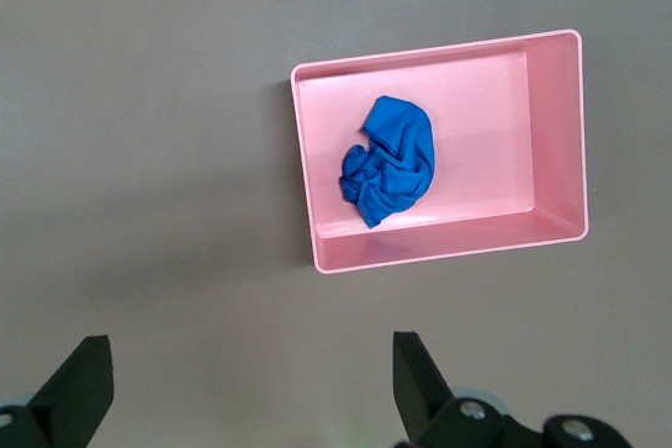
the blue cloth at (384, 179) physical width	10.6 cm
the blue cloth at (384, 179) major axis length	15.8 cm
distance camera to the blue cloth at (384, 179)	60.0 cm
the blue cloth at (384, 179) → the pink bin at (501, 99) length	19.1 cm
